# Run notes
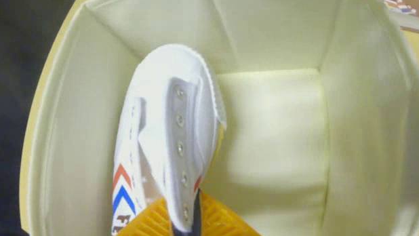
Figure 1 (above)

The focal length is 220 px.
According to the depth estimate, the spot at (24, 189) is thirty-four centimetres from the camera.
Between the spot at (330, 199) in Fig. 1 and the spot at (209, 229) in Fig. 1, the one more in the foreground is the spot at (209, 229) in Fig. 1.
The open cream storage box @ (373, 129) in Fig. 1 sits eleven centimetres from the camera.
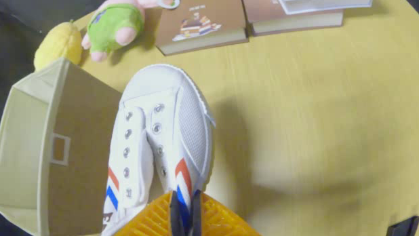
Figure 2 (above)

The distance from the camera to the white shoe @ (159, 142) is sixteen centimetres.
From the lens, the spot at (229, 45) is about thirty-seven centimetres away.
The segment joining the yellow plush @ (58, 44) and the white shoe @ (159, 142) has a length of fifty-one centimetres.
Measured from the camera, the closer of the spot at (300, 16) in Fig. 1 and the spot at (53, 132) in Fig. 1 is the spot at (53, 132) in Fig. 1.
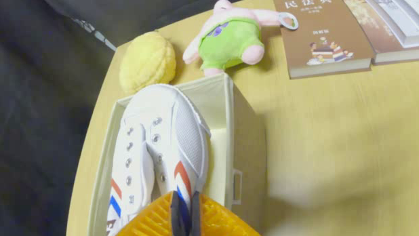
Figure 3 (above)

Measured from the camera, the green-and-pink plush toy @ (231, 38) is thirty-eight centimetres away.
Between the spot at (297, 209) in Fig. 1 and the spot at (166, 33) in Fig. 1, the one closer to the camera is the spot at (166, 33) in Fig. 1.
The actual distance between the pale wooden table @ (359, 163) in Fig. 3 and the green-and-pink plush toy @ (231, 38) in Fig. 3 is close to thirty-three centimetres.
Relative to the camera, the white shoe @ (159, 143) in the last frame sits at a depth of sixteen centimetres.
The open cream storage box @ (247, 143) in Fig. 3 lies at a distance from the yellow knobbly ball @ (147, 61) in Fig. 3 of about thirty-four centimetres.
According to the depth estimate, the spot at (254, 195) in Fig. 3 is twenty-seven centimetres from the camera.
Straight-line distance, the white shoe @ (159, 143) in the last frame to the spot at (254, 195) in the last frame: eighteen centimetres.
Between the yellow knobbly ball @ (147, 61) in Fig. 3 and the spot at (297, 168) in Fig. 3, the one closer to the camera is the spot at (297, 168) in Fig. 3.
